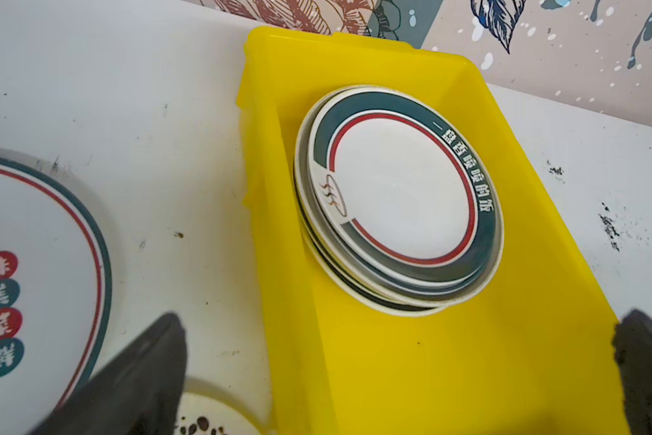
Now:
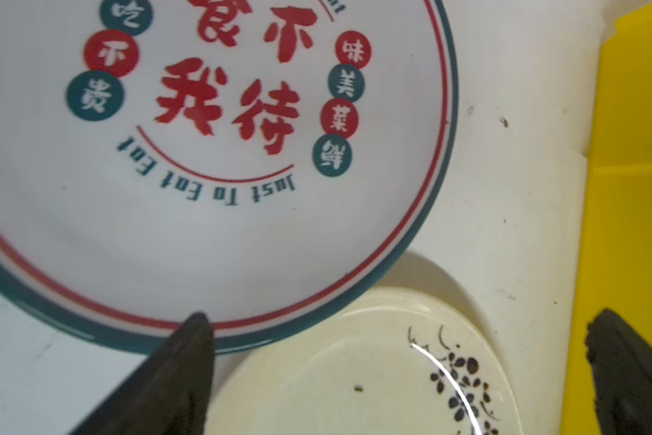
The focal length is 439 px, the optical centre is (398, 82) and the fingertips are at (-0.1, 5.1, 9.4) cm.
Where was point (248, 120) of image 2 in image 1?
out of view
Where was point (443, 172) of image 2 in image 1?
[105, 303]
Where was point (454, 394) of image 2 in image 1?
out of view
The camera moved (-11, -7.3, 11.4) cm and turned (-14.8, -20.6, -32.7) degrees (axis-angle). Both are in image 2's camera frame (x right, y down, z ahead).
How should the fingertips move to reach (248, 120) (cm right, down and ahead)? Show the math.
Match in image 1: out of view, so can't triangulate
Depth by eye ≈ 19.3 cm
Right of the camera = (x − centre x) × depth / focal length = (248 − 398) × 19.3 / 439 = -6.6 cm
Down from the camera = (y − centre y) × depth / focal length = (120 − 82) × 19.3 / 439 = 1.7 cm
Offset = (right, down, depth) − fingertips = (-6.6, 1.7, 19.3) − (-0.1, 5.1, 9.4) = (-6.5, -3.4, 9.9) cm
Would closing now pinch that exact spot? no
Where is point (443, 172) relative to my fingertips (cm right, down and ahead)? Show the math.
Match in image 1: (105, 303)
Lens distortion: small
Corrected for the turn = (105, 303) rotated by (14.8, 20.6, 32.7) degrees = (270, 44)
Disparity in x = 270 − 443 = -173 px
Pixels from centre = 270 − 398 = -128 px
Depth = (focal length × move right − pixels from centre × move ahead) / disparity = (439 × (-11) − (-128) × 11.4) / (-173) = (-4829 − (-1459.2)) / (-173) = -3369.8 / (-173) = 19.5 cm
Right of the camera ≈ 2.0 cm
Down from the camera ≈ 3.8 cm
Offset = (right, down, depth) − fingertips = (2.0, 3.8, 19.5) − (-0.1, 5.1, 9.4) = (2.1, -1.3, 10.1) cm
Would closing now pinch that exact spot? no
